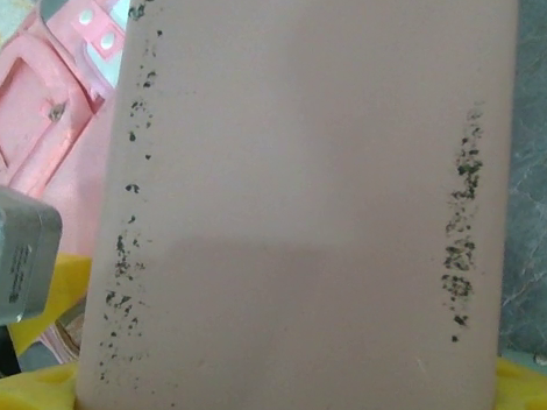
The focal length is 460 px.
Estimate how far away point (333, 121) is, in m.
0.069
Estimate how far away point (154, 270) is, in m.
0.069
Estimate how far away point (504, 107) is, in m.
0.068
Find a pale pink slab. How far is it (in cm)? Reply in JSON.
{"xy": [302, 223], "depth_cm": 6.8}
